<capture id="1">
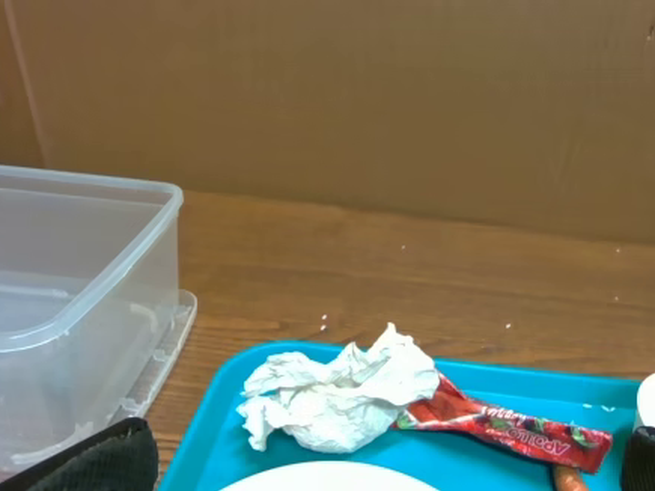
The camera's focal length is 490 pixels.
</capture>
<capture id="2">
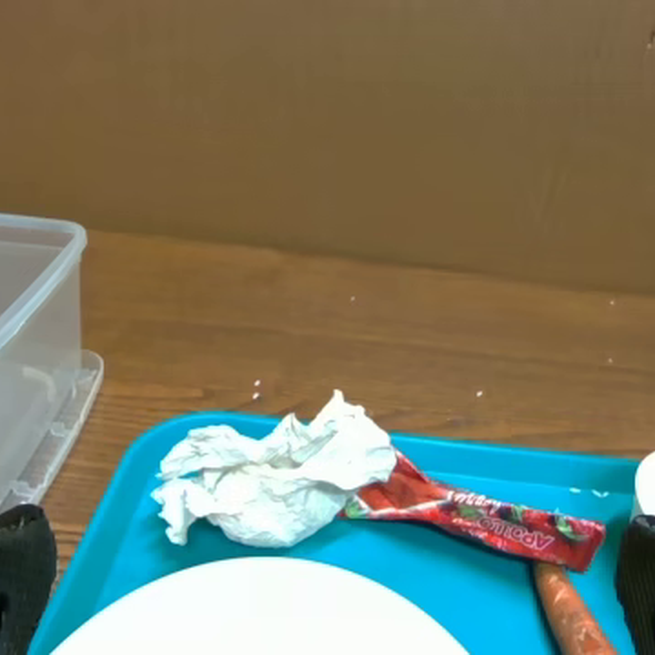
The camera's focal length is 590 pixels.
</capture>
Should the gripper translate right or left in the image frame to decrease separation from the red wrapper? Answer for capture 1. right
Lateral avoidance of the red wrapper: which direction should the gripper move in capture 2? left
